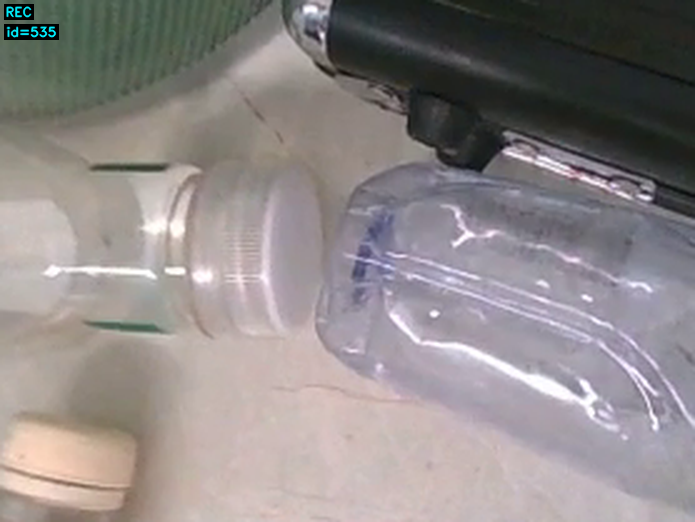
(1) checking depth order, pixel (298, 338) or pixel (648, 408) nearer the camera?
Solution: Pixel (648, 408)
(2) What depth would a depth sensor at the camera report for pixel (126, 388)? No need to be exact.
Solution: 26 cm
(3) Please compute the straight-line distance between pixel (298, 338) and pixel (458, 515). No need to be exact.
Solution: 6 cm
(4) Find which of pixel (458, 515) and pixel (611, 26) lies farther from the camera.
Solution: Pixel (458, 515)
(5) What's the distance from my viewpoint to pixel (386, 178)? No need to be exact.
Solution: 21 cm
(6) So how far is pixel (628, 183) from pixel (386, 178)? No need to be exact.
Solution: 5 cm
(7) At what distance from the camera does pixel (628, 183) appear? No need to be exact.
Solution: 19 cm
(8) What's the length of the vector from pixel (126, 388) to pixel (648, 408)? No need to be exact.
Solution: 14 cm
